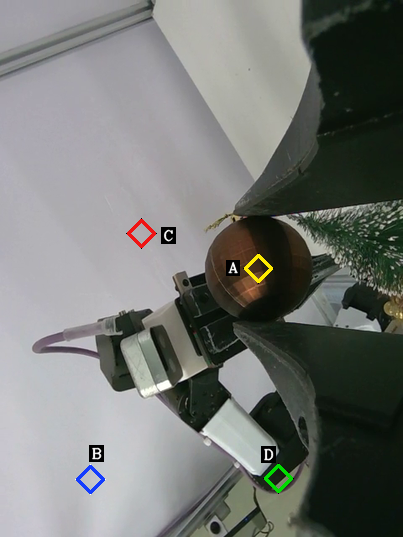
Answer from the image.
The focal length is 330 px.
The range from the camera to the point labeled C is 754 mm.
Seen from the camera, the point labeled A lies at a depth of 131 mm.
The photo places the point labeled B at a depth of 684 mm.
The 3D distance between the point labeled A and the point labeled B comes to 759 mm.
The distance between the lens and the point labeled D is 480 mm.
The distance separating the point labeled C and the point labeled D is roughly 538 mm.
